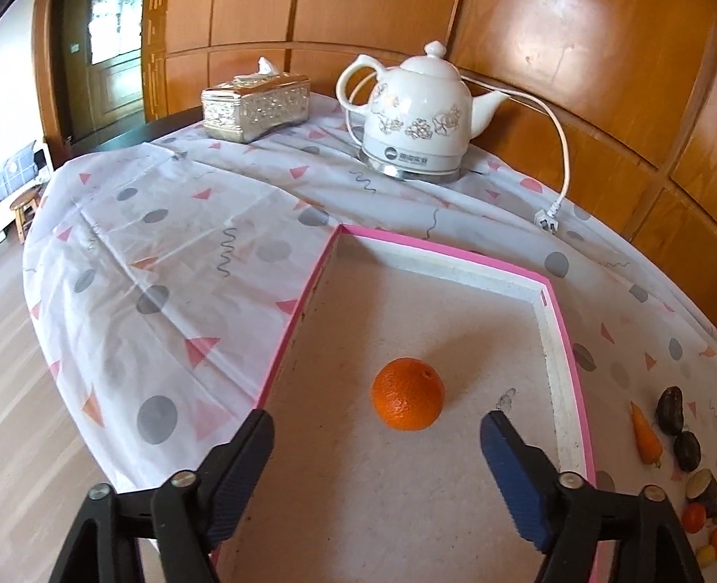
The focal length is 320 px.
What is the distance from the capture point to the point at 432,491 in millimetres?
144

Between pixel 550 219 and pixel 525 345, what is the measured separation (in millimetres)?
221

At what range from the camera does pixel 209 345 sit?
19.6cm

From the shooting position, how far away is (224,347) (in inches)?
7.77

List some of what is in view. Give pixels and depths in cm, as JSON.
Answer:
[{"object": "pink-rimmed tray", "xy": [570, 349], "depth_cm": 19.1}, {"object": "white floral electric kettle", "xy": [416, 118], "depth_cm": 35.5}, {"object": "orange", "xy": [408, 393], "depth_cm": 14.9}, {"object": "loose plug", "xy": [547, 219], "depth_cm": 35.6}, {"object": "silver tissue box", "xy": [256, 105], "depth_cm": 44.2}, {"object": "white tablecloth", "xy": [169, 270], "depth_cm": 24.4}]

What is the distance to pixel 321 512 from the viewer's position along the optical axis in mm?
132

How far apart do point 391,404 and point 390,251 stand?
0.143 metres

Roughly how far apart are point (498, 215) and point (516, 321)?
0.150 meters

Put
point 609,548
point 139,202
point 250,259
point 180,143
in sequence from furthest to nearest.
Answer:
point 180,143
point 139,202
point 250,259
point 609,548

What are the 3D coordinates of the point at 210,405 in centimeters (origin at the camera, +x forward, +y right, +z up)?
(16.7, -8.8, -6.5)

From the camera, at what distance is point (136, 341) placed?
7.46 inches

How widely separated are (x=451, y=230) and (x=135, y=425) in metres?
0.325

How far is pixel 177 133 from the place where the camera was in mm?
520

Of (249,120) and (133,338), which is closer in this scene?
(133,338)

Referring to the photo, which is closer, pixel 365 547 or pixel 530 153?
pixel 365 547

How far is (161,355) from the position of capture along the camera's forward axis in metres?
0.185

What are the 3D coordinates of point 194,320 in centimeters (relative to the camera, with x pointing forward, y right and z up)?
(20.9, -11.8, -1.8)

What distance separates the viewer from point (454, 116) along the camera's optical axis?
0.352 meters
